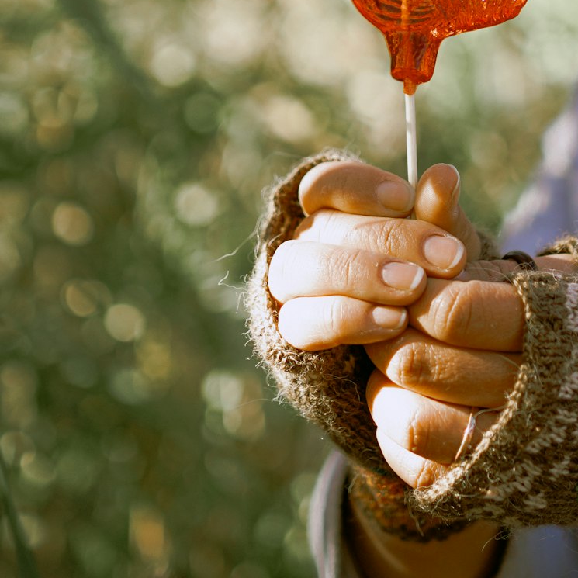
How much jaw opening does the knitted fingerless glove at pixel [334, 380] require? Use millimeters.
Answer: 79 millimetres
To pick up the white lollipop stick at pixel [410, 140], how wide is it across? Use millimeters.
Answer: 3 millimetres
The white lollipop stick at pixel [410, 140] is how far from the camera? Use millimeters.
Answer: 398 millimetres
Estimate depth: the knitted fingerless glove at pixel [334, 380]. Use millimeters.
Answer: 406 millimetres
